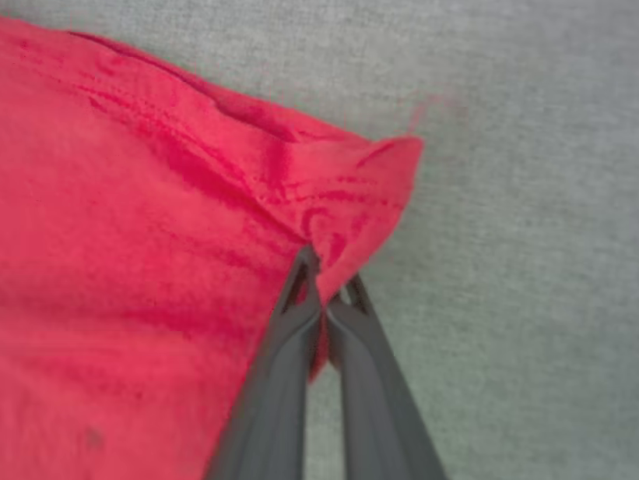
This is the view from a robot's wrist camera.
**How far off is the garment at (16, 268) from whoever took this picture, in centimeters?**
about 13.6 cm

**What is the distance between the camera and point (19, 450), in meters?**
about 0.136 m

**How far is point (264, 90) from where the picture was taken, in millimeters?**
about 136 mm

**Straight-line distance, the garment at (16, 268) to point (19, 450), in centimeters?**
about 6.8 cm

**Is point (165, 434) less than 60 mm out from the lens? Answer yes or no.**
no

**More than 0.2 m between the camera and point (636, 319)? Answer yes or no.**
no

